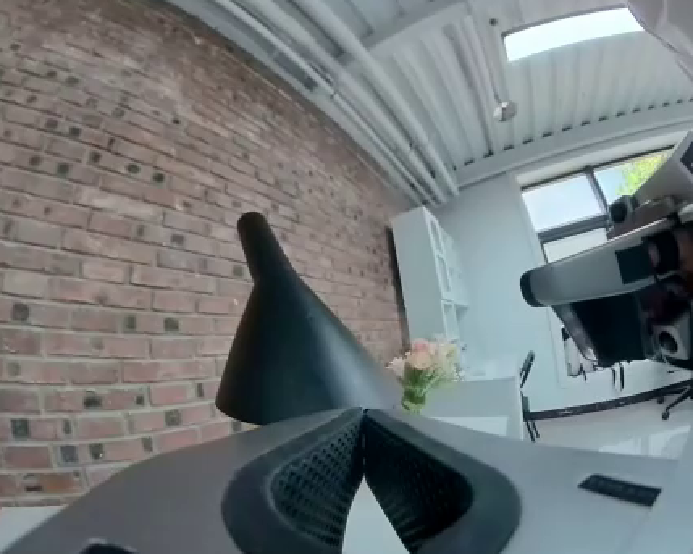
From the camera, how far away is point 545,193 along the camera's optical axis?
2.29 m

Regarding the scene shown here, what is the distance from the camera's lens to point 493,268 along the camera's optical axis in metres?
2.25

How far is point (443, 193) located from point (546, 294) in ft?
8.96

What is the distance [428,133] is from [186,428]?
8.712 feet

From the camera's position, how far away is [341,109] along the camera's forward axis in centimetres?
146.8

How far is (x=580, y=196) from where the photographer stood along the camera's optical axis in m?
2.04

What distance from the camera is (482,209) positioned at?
2.43m

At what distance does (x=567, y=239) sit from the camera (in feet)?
6.88

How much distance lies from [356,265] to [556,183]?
277.2 cm

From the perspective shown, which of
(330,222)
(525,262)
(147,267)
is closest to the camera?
(147,267)

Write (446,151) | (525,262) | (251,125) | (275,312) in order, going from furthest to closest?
(446,151) > (525,262) > (251,125) > (275,312)

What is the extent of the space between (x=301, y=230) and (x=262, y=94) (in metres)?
0.74

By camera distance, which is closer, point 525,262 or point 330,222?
point 330,222

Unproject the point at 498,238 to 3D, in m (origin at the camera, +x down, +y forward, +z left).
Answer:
(-0.421, 2.279, -1.574)

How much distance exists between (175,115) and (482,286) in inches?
102.71

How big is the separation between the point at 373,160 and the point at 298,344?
2113mm

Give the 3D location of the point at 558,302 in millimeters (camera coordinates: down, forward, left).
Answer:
(14, 116, -125)

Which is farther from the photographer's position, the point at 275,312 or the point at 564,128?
the point at 564,128

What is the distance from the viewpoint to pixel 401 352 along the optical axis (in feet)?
4.93

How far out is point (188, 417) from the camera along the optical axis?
1.679 feet

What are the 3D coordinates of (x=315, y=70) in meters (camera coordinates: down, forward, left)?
(-1.210, 1.202, 0.193)

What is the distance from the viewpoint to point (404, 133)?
6.228 feet

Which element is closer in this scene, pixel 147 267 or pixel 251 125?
pixel 147 267
